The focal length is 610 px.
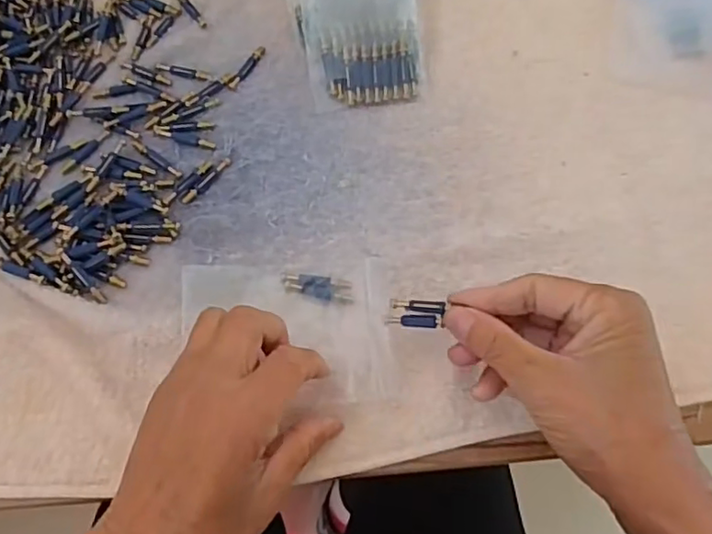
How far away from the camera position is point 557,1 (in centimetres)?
43.8

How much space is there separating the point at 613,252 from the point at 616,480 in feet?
0.490

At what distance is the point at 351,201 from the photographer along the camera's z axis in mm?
376

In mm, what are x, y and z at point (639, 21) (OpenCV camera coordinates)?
(195, -172, 434)

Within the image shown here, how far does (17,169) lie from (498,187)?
30.1 centimetres

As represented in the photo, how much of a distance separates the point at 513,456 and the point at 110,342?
0.715 ft

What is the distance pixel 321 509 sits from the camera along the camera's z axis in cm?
98.9

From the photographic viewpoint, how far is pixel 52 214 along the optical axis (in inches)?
13.63

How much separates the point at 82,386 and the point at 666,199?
0.357 meters

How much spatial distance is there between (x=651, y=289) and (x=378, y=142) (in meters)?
0.177

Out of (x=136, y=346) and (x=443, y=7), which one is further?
(x=443, y=7)

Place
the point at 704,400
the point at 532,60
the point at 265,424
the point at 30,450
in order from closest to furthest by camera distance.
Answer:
the point at 265,424 < the point at 30,450 < the point at 704,400 < the point at 532,60

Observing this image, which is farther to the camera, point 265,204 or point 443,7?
point 443,7

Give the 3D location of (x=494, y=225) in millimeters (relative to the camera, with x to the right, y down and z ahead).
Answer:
(81, -27, 377)

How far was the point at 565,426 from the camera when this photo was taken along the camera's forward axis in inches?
11.01

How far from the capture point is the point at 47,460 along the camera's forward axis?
1.025 ft

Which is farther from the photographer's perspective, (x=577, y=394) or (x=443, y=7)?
(x=443, y=7)

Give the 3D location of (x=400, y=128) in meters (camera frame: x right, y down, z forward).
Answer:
(0.027, -0.092, 0.396)

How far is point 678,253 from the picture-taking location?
0.382 m

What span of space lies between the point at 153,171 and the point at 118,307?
3.49 inches

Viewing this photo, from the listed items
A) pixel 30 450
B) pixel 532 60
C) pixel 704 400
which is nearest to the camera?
pixel 30 450

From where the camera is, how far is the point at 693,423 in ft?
1.166

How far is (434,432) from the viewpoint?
33.7cm
